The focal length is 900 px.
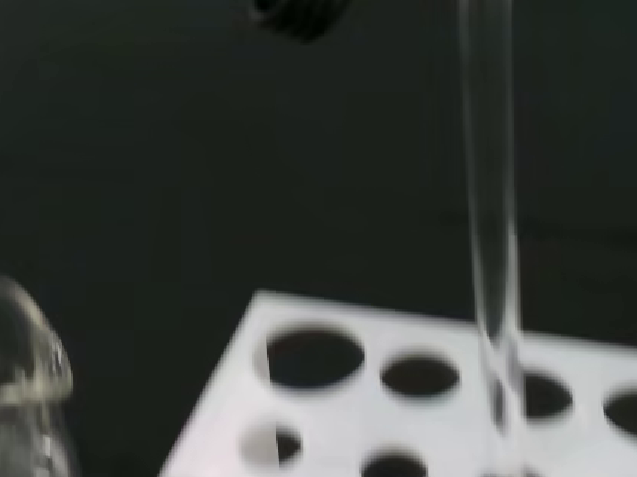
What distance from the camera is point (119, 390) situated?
0.365 m

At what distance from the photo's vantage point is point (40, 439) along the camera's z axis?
0.262m

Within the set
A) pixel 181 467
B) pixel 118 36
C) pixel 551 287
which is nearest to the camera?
pixel 181 467

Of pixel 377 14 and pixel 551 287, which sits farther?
pixel 377 14

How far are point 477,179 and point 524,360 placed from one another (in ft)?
0.814

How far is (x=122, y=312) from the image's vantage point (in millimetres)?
404

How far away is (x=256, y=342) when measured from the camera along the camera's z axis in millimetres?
252

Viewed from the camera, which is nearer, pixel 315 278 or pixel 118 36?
pixel 315 278

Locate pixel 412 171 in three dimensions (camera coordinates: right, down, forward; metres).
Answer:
(0.050, -0.036, 0.489)

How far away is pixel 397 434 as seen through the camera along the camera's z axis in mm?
222

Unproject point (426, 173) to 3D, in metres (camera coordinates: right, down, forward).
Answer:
(0.058, -0.035, 0.487)

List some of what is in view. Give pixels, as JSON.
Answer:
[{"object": "clear glass rod", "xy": [489, 244]}]

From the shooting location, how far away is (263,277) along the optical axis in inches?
16.54

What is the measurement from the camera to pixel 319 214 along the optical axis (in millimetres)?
460

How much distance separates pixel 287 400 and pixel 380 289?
181 millimetres

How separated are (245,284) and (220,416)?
189 mm

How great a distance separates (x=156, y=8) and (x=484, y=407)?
21.37 inches

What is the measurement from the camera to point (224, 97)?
57.1 cm
